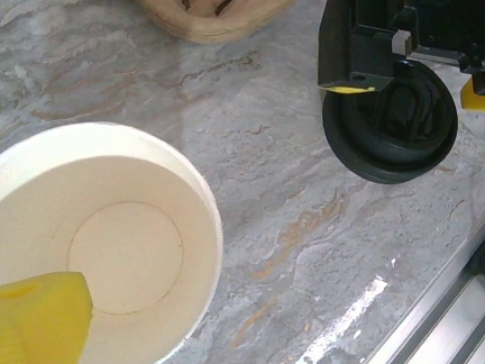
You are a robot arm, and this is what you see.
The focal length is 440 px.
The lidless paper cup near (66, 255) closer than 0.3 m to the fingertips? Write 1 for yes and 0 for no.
1
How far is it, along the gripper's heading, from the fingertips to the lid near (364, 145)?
17.9 cm
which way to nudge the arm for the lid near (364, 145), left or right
right
